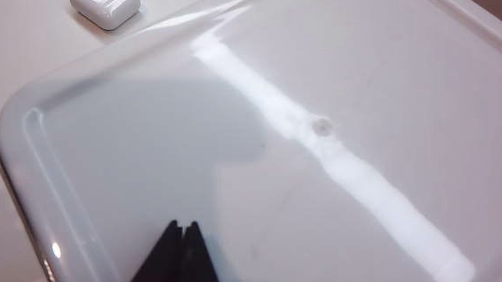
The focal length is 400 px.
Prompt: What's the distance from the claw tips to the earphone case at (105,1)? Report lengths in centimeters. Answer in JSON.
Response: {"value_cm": 28.8}

